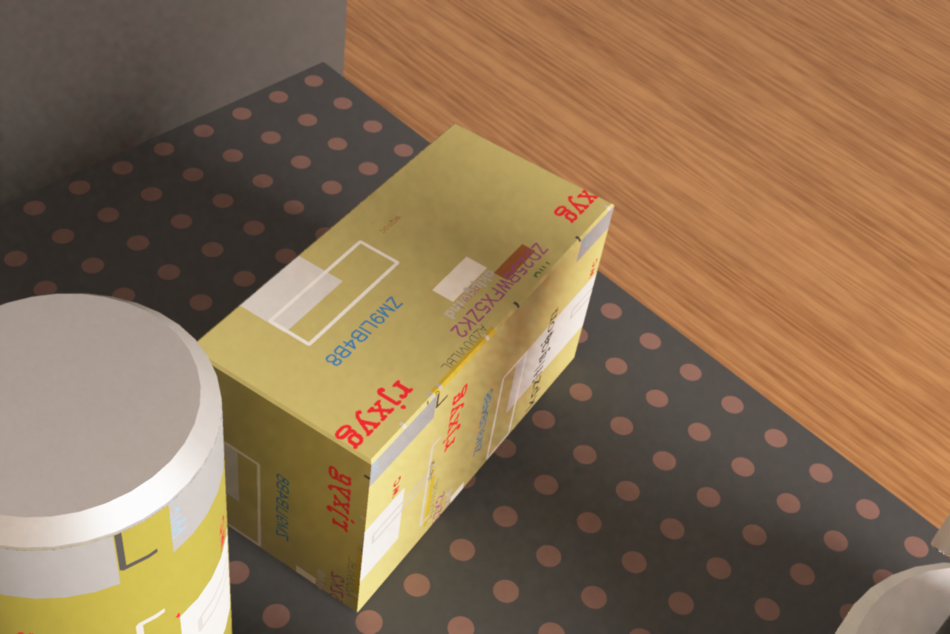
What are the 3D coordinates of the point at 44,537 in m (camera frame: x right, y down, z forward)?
(-0.080, 0.041, 0.236)

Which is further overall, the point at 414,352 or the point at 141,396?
the point at 414,352

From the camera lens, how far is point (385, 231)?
37.0 cm

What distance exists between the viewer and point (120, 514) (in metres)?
0.241

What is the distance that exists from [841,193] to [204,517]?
1.532 m

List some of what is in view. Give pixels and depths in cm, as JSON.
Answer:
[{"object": "box", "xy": [400, 356], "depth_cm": 33.8}]

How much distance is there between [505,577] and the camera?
381mm

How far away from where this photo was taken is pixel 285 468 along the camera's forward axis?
33.9 cm

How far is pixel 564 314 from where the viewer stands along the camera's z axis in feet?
1.325

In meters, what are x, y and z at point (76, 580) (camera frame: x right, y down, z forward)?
(-0.078, 0.051, 0.246)

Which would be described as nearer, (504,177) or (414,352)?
(414,352)

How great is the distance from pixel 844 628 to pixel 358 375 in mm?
150

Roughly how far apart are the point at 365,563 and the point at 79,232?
18.6cm

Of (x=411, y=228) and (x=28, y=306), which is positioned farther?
(x=411, y=228)

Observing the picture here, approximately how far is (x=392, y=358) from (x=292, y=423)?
0.107 feet

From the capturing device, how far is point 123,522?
0.241 m

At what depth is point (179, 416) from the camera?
0.838 ft

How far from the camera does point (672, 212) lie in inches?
63.58
